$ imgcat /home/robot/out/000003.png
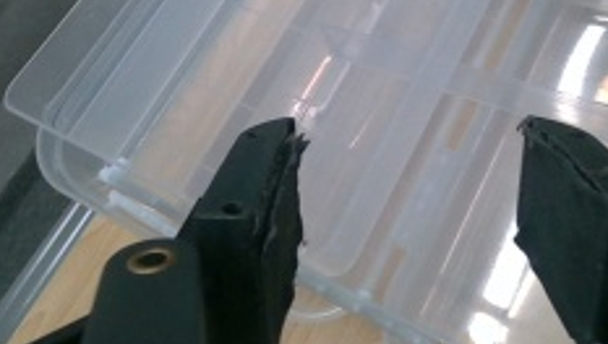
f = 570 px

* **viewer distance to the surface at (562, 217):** 3.3 inches
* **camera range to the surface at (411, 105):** 15.0 inches
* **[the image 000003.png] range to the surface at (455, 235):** 13.5 inches
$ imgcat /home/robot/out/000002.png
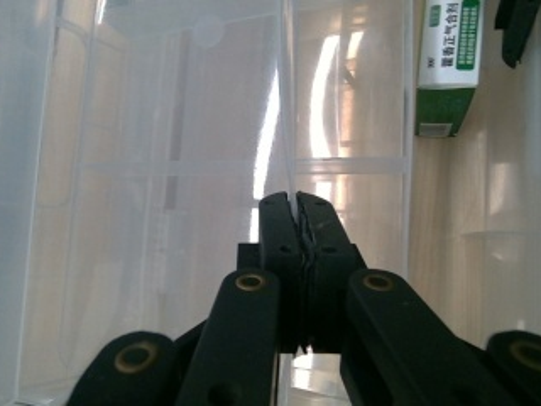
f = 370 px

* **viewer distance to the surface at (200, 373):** 2.0 inches
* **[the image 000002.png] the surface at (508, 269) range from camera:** 9.9 inches
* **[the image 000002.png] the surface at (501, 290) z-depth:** 9.9 inches
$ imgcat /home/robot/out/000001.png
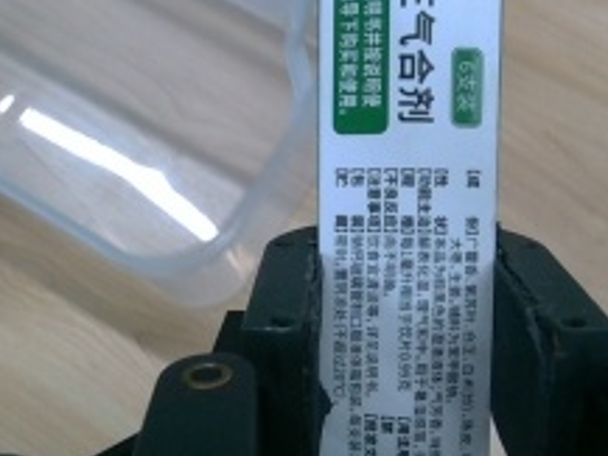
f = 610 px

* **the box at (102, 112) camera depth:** 14.4 inches
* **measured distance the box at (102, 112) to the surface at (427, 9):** 12.1 inches
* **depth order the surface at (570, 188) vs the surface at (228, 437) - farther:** the surface at (570, 188)
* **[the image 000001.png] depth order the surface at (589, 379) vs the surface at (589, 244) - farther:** the surface at (589, 244)
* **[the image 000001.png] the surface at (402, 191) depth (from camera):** 3.7 inches
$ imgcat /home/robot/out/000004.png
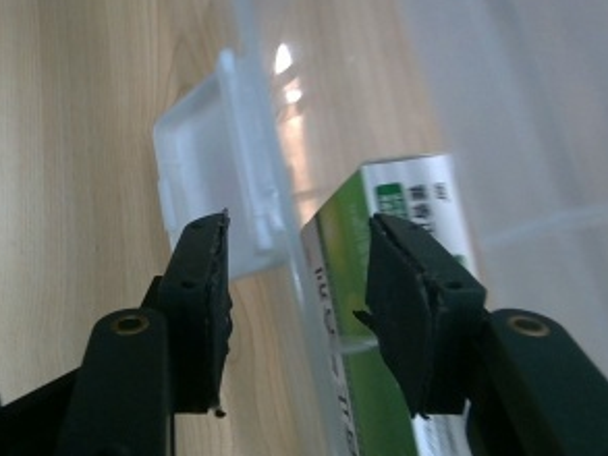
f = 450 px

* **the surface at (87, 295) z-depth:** 8.0 inches
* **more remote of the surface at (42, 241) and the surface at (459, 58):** the surface at (459, 58)
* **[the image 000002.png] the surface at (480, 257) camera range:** 10.1 inches
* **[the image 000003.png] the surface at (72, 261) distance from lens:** 17.2 inches
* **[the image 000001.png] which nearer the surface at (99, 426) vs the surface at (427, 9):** the surface at (427, 9)
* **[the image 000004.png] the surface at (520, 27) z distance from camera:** 11.1 inches
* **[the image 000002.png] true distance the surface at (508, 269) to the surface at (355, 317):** 9.1 inches
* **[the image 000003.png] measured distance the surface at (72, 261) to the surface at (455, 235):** 11.0 inches
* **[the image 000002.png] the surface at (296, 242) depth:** 3.5 inches
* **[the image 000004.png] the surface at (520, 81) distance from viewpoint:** 10.7 inches
